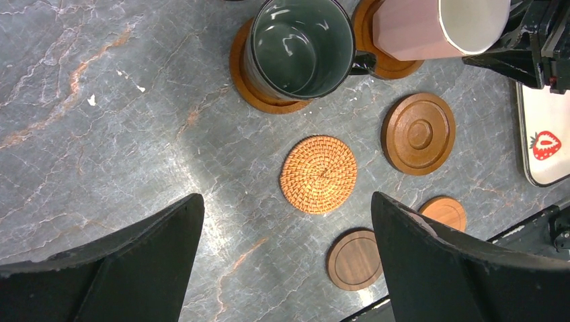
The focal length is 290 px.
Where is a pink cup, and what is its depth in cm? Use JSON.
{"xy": [424, 29], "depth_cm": 25.5}
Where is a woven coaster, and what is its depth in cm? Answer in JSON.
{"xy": [317, 180], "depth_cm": 35.8}
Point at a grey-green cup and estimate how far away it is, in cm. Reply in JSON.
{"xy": [302, 57], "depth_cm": 32.1}
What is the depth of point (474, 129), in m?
0.416
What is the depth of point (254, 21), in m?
0.226
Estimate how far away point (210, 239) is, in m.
0.342
